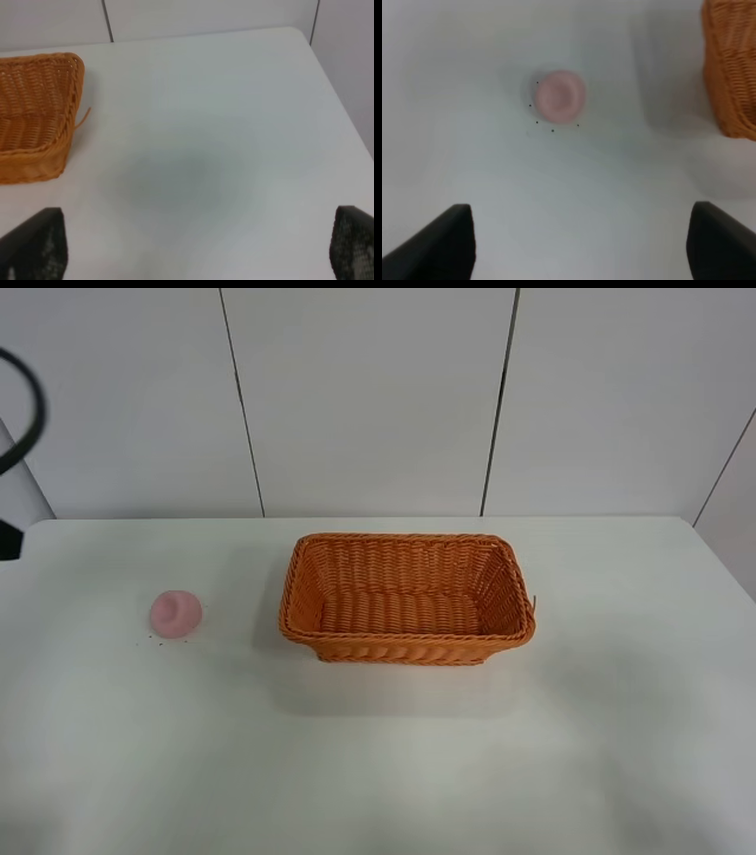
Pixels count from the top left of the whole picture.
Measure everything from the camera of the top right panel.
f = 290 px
| axial distance tip to the peach at [560, 97] (inches) | 11.4 |
| left or right the peach at [560, 97] | left |
